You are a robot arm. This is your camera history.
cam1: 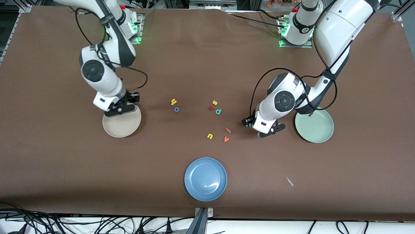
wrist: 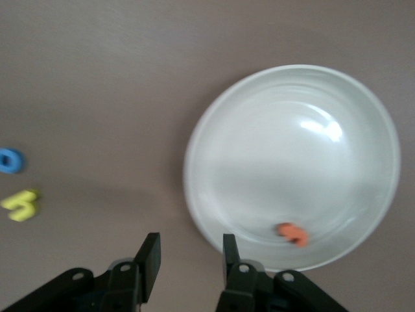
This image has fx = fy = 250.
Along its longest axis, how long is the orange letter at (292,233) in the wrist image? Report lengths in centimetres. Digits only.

3.6

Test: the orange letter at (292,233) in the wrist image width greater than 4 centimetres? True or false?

False.

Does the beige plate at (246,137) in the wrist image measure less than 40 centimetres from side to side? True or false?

True.

